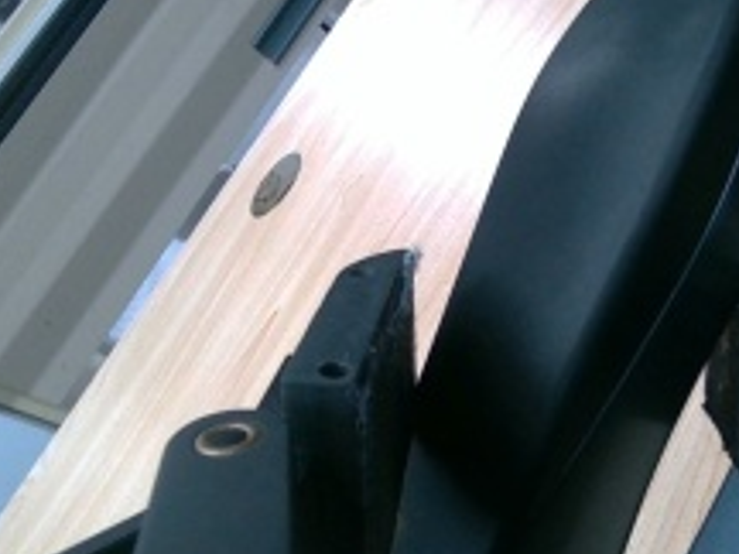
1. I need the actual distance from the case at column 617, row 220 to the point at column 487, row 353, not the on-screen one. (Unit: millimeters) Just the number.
22
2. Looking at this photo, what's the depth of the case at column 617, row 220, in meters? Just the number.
0.074
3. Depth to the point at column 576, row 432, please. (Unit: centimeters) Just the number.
7.5
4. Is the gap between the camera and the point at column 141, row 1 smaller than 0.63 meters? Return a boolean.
False
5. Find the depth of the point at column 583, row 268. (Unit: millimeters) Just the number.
76
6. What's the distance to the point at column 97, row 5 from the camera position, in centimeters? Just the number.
107.5
